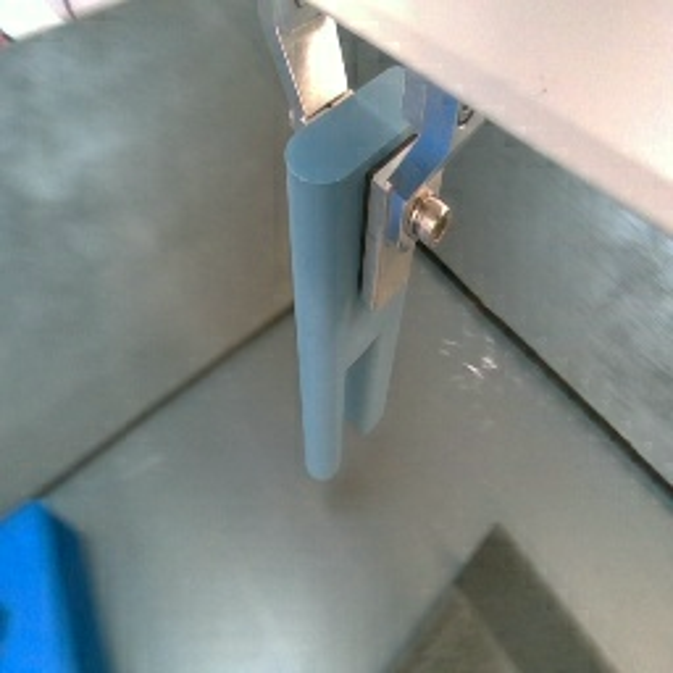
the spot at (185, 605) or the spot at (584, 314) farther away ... spot at (584, 314)
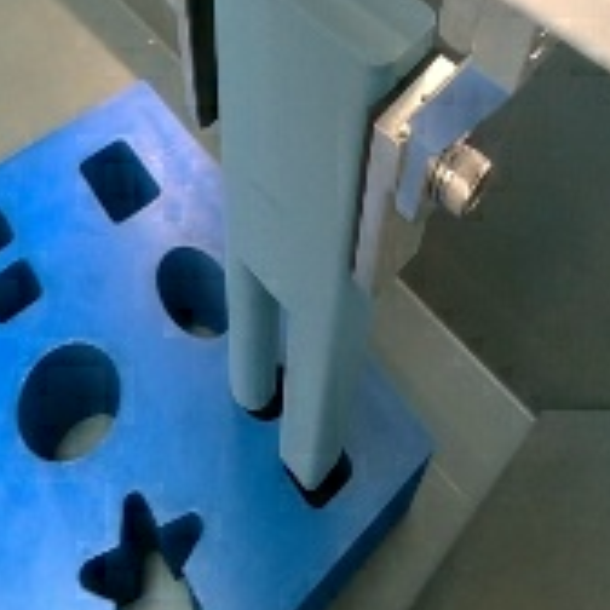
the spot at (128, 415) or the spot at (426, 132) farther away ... spot at (128, 415)
